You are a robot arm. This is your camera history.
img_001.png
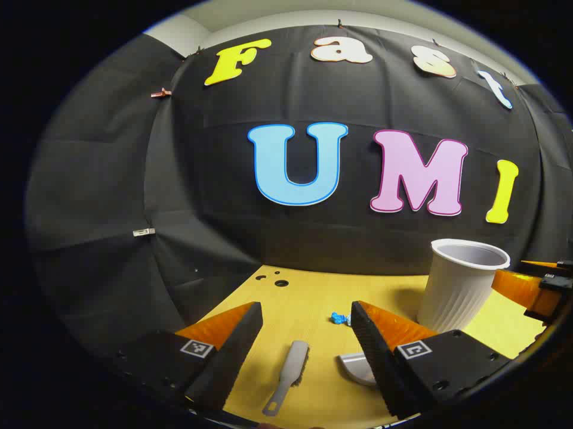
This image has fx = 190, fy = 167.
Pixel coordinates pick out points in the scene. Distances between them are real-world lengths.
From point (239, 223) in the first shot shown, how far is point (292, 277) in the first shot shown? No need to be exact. roughly 13 inches
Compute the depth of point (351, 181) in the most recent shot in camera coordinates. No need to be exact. roughly 23 inches
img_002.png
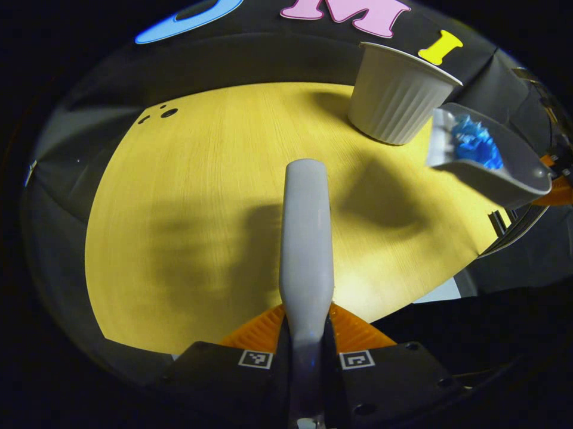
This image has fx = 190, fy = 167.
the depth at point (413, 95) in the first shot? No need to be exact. roughly 17 inches
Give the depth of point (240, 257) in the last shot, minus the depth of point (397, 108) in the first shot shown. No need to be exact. -8 inches
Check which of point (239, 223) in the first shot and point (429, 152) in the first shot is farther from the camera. point (239, 223) in the first shot
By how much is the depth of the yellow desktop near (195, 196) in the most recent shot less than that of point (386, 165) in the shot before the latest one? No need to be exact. 10 inches
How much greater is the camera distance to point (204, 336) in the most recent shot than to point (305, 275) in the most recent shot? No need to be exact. roughly 3 inches
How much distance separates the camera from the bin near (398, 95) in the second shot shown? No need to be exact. roughly 10 inches
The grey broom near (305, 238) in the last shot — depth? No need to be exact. roughly 5 inches
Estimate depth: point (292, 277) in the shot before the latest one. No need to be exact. roughly 29 inches
